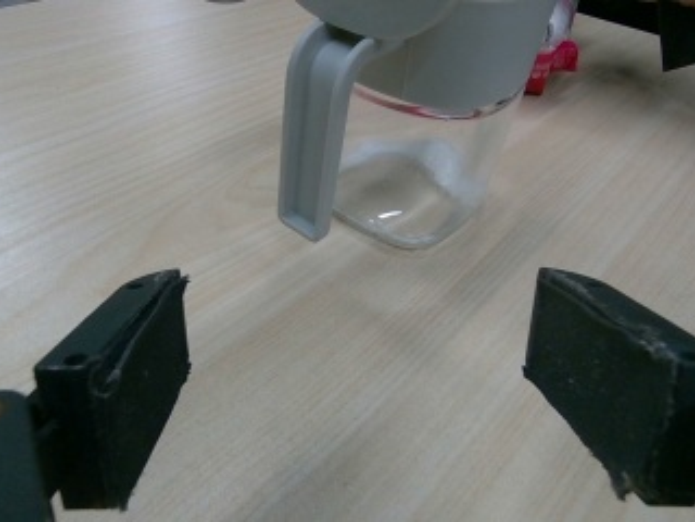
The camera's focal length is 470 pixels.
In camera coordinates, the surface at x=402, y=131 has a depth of 18 cm.
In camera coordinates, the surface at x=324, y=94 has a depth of 14 cm.
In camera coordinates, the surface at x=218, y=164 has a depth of 24 cm.
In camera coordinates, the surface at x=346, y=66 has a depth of 14 cm.
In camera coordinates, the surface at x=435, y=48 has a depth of 15 cm.
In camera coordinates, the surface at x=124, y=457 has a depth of 7 cm.
